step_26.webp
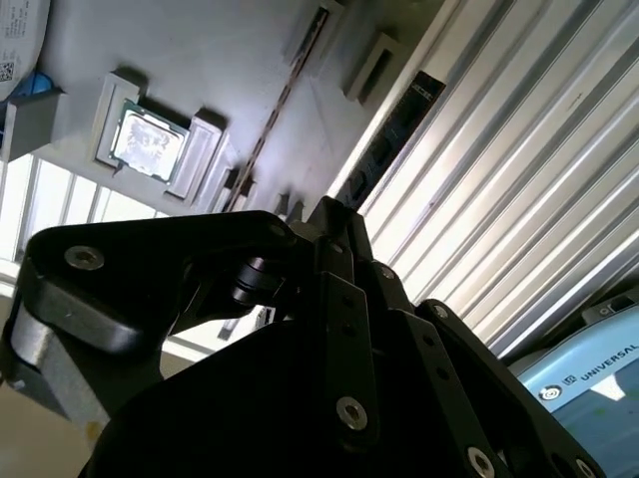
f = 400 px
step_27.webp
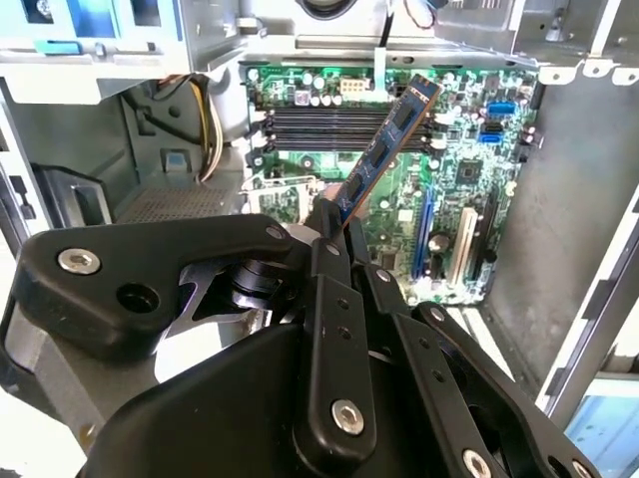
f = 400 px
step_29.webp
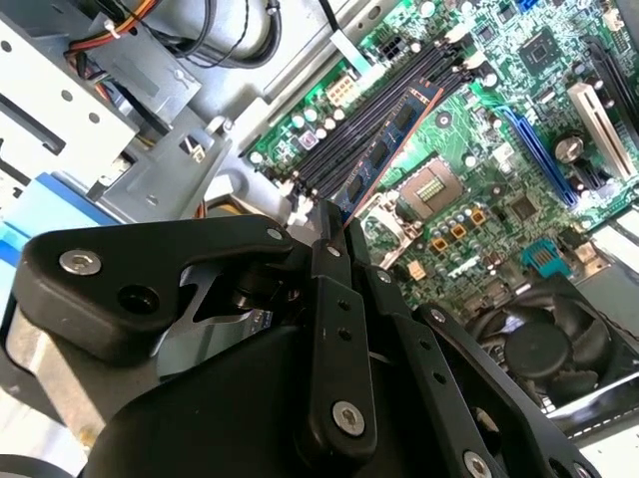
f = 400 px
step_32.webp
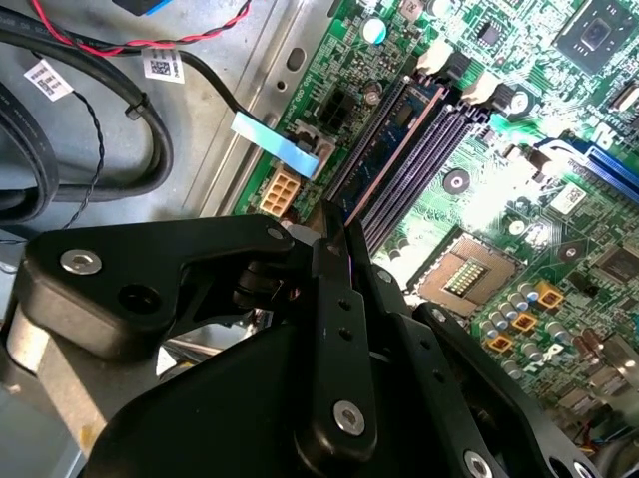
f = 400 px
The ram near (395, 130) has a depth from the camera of 5.5 inches.
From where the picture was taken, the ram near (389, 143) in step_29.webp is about 5.5 inches away.
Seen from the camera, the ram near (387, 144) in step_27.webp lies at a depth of 5.6 inches.
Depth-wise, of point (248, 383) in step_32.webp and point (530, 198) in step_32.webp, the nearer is point (248, 383) in step_32.webp.
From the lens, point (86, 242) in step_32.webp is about 2.9 inches away.
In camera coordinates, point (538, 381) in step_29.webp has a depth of 10.0 inches.
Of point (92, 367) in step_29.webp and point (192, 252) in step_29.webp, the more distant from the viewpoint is point (192, 252) in step_29.webp.
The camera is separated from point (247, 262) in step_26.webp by 4.0 inches.
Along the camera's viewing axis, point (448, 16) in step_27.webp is 10.8 inches out.
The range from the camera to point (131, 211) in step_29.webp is 6.4 inches.
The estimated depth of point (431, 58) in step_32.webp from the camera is 5.3 inches.
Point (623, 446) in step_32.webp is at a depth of 7.6 inches.
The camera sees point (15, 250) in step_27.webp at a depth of 8.4 inches.
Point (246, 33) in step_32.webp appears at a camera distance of 6.2 inches.
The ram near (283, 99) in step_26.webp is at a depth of 8.7 inches.
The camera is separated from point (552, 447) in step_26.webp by 3.0 inches.
